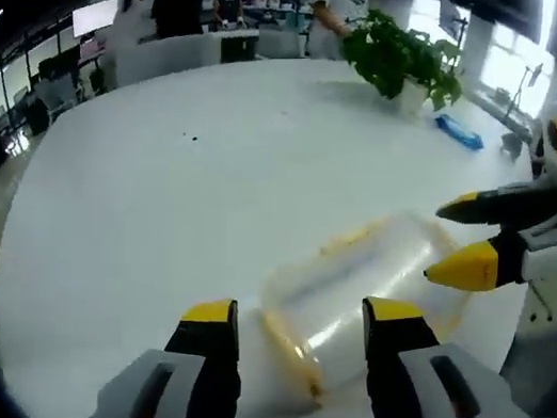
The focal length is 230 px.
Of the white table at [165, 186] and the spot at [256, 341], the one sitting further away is the white table at [165, 186].
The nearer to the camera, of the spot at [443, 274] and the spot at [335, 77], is the spot at [443, 274].
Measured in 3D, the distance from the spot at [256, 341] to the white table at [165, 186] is 0.241 meters.
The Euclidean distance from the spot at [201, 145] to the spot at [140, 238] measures 0.201 meters.
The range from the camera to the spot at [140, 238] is 0.238 meters.
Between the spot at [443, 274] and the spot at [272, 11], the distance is 4.317 meters.
